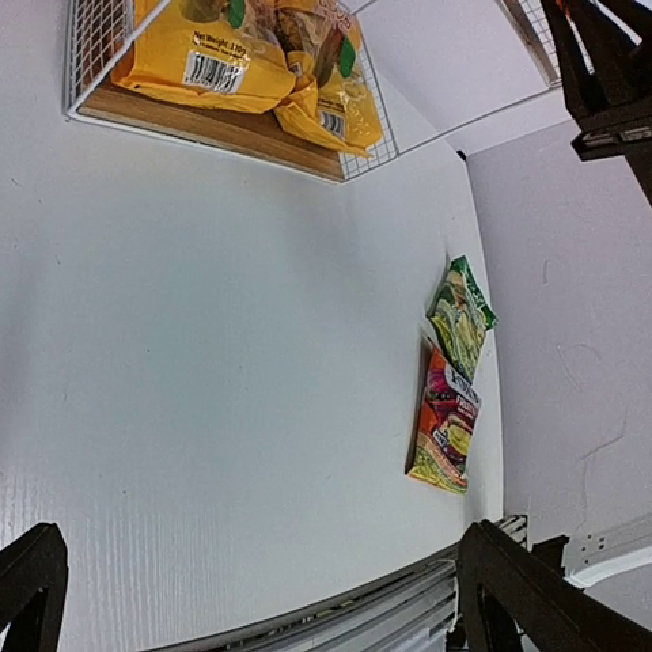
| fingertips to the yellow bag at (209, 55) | 11.0 in |
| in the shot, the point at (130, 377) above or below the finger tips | above |
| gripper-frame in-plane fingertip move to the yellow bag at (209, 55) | 1.4 in left and 5.0 in up |
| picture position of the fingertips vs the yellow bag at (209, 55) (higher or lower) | lower |
